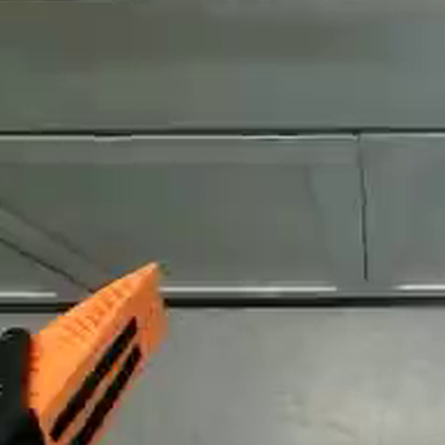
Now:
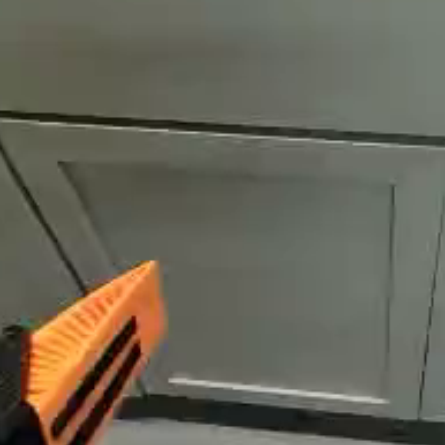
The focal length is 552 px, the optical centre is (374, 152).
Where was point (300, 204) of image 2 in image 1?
[213, 177]
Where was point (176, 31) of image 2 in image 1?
[7, 56]
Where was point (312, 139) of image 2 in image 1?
[207, 136]
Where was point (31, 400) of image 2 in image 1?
on the gripper
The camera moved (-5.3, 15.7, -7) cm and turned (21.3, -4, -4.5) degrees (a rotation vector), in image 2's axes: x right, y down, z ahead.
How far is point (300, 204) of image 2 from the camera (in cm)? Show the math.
In image 1: (213, 177)
Lens distortion: small
Without the rotation = (213, 177) rotated by (-21.3, 4, 4.5) degrees = (232, 381)
Parallax in y = 381 - 204 = 177 px
Pixels from centre = 381 - 152 = 229 px
Depth = (focal length * move down - pixels from centre * move ahead) / parallax = (552 * 15.7 - 229 * (-7)) / 177 = (8666.4 - (-1603)) / 177 = 10269.4 / 177 = 58.0 cm
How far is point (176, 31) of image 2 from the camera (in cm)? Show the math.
In image 1: (7, 56)
Lens distortion: small
Without the rotation = (7, 56) rotated by (-21.3, 4, 4.5) degrees = (62, 237)
Parallax in y = 237 - 31 = 206 px
Pixels from centre = 237 - 152 = 85 px
Depth = (focal length * move down - pixels from centre * move ahead) / parallax = (552 * 15.7 - 85 * (-7)) / 206 = (8666.4 - (-595)) / 206 = 9261.4 / 206 = 45.0 cm
